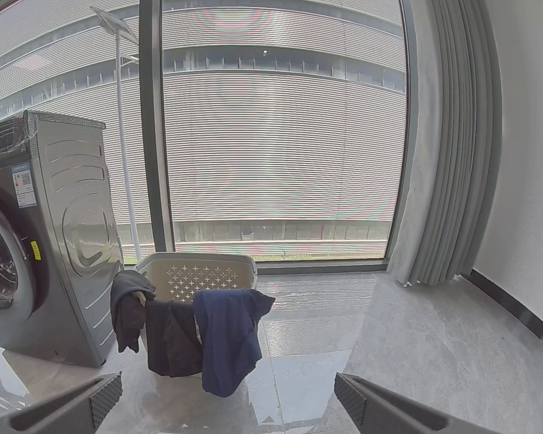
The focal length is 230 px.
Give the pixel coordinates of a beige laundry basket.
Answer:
(199, 270)

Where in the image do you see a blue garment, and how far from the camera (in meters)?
(227, 333), 0.494 meters

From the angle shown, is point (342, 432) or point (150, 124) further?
point (150, 124)

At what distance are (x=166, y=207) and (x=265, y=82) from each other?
33.44 inches

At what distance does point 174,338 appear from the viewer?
48.9cm

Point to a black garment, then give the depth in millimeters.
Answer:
(164, 333), 497 millimeters

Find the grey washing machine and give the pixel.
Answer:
[27,229]

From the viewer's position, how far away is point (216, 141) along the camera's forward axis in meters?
1.20

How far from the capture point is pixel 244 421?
0.49 meters

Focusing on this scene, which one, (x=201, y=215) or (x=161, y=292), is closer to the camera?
(x=161, y=292)

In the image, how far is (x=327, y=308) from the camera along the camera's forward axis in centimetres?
107.3

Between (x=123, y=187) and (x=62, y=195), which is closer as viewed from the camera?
(x=62, y=195)

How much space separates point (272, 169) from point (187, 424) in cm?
121.7

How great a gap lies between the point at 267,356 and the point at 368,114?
1388 mm

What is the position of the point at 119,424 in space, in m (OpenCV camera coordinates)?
(-0.403, 0.577, 0.384)

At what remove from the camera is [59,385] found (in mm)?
429

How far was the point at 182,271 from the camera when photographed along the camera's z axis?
76.4 centimetres

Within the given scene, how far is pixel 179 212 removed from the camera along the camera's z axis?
1.25 metres

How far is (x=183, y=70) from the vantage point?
1.06 metres

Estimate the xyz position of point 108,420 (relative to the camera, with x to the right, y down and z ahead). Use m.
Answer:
(-0.445, 0.576, 0.385)

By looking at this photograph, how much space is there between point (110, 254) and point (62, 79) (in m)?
1.10
